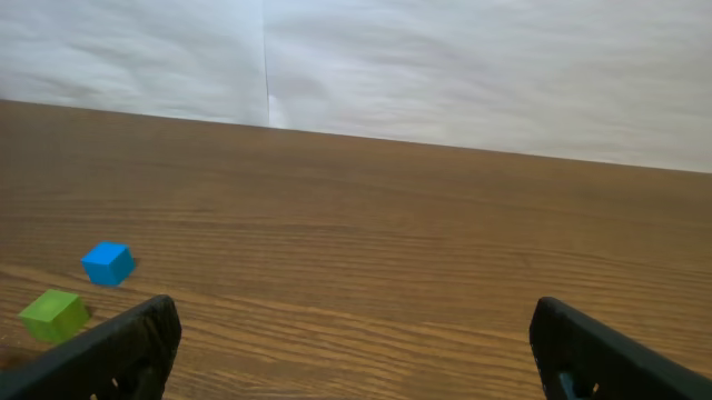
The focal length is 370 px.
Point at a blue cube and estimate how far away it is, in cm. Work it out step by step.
Position in the image: (108, 263)
Edges: (95, 247), (124, 280)
Apparent size = sqrt((124 - 95)^2 + (280 - 247)^2) = 44 px
Actual size ≈ 4.0 cm
Distance from the camera = focal length * actual size / apparent size = 370 * 4.0 / 44 = 33.6 cm
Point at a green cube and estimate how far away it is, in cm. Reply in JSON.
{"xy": [52, 315], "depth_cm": 26.0}
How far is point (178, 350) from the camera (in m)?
0.27
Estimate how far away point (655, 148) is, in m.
0.57
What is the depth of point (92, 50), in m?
0.62
